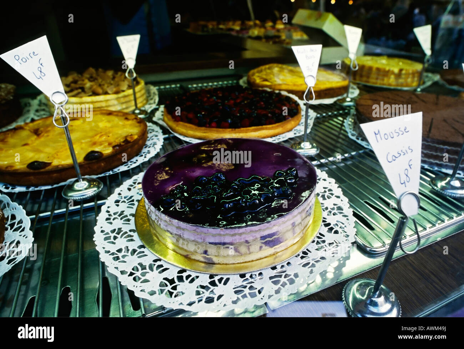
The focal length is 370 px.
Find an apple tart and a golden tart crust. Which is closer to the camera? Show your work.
Apple tart: at (297, 80), depth ≈ 100.6 cm
Golden tart crust: at (231, 132), depth ≈ 73.4 cm
Compare the depths: 73.4 < 100.6
Closer to the camera: golden tart crust
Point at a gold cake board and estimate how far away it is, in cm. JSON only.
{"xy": [221, 268], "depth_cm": 42.8}
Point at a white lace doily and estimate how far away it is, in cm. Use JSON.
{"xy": [216, 286], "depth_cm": 42.1}
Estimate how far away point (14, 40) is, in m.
0.85
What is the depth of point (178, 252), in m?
0.45
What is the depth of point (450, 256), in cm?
47.8
